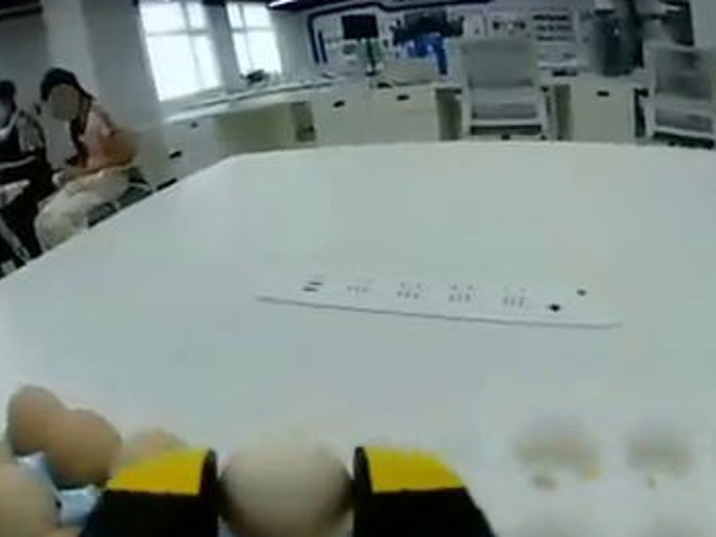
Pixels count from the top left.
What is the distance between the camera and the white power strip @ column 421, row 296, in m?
Approx. 0.338 meters
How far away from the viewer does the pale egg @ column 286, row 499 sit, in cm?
Approx. 9.7 centimeters
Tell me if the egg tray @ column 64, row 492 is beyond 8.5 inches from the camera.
No
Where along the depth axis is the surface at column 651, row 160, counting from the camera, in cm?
Approx. 59.6 centimeters
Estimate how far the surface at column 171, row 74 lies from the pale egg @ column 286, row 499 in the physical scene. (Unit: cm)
Approx. 568.9 centimeters
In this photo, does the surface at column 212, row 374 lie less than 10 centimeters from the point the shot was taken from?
No
